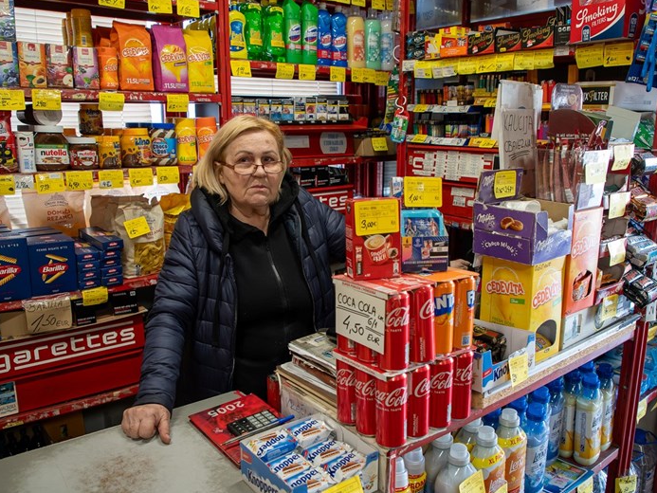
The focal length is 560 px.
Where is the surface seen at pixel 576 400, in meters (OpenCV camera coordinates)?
(0.90, 0.56, 2.05)

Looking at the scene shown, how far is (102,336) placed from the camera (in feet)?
9.78

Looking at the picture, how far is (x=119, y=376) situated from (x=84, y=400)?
0.21 meters

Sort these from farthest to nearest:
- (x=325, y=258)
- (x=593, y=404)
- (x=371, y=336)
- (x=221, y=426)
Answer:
1. (x=325, y=258)
2. (x=593, y=404)
3. (x=221, y=426)
4. (x=371, y=336)

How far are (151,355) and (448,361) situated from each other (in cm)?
99

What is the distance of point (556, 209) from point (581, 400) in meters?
0.75

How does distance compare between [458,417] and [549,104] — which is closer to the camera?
[458,417]

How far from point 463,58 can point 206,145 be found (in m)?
1.69

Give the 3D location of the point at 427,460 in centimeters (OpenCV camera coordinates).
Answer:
(27, 59, 156)

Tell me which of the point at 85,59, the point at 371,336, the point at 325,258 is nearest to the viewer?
the point at 371,336

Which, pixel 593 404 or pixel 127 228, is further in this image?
pixel 127 228

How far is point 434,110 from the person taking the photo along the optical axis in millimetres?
3789

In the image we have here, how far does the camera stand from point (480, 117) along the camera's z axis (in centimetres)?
369

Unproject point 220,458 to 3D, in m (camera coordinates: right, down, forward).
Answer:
(-0.27, 0.53, 1.42)

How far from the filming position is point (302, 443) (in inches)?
52.6

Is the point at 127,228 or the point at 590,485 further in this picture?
the point at 127,228

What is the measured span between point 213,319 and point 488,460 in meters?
1.09

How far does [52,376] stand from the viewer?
286 centimetres

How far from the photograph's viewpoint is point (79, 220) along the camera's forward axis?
314cm

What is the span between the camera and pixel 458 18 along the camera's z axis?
4.25 m

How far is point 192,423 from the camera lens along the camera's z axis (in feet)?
5.20

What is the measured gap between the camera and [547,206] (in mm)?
1792

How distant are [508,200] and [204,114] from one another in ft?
8.11
